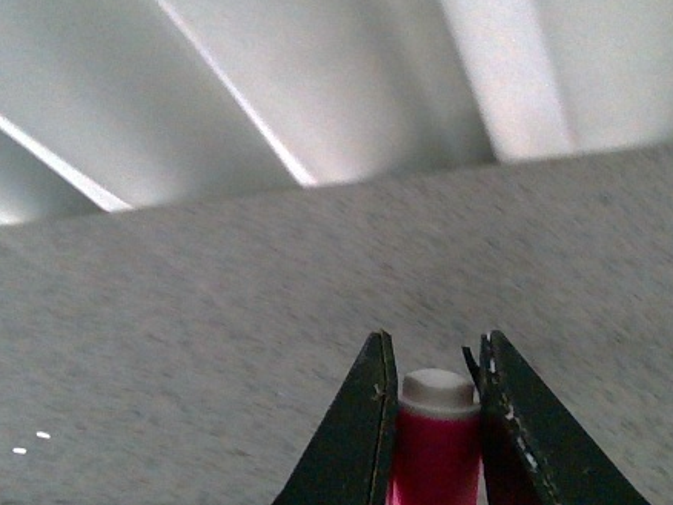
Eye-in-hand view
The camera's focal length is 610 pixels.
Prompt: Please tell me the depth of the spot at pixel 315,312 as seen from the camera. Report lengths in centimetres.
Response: Somewhere near 33.3 centimetres.

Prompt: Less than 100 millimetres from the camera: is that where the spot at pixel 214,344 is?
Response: no

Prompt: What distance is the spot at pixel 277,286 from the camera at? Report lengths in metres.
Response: About 0.354 metres from the camera.

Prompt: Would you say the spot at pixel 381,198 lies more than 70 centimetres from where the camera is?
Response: no

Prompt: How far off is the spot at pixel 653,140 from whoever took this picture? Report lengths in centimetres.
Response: Close to 29.5 centimetres.

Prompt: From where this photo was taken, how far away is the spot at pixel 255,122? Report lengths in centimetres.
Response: I'd estimate 34.9 centimetres.

